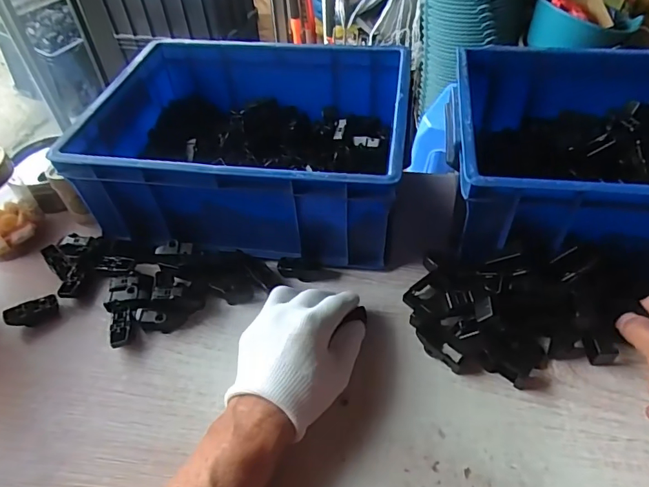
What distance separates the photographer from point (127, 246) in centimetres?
51.1

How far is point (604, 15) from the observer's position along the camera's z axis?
1273 millimetres

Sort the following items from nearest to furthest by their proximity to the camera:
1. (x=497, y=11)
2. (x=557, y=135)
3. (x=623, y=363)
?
(x=623, y=363) → (x=557, y=135) → (x=497, y=11)

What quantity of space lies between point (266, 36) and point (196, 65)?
187.4 cm

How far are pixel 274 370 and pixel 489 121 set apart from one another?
439mm

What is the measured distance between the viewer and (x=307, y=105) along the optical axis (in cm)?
62.9

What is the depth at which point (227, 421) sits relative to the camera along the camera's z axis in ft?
1.131

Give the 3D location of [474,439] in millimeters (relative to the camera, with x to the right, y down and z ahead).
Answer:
(120, 156, 369)

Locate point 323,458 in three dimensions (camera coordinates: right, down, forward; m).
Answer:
(-0.001, 0.168, 0.363)

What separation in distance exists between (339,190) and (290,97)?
0.265 meters

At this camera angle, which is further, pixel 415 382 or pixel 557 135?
pixel 557 135

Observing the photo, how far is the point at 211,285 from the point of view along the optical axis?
46.8 cm

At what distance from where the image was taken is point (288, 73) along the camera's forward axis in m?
0.601

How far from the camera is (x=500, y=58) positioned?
55.9cm

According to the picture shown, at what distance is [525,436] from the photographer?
367mm

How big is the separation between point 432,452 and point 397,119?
0.310m

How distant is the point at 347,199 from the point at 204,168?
13.5cm

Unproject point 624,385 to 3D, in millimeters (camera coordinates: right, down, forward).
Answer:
(257, 122, 397)

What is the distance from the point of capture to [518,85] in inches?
22.83

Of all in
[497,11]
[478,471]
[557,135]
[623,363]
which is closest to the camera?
[478,471]

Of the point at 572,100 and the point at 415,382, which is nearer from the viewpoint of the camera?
the point at 415,382

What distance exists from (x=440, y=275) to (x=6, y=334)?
1.447ft

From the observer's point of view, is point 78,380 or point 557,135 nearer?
point 78,380
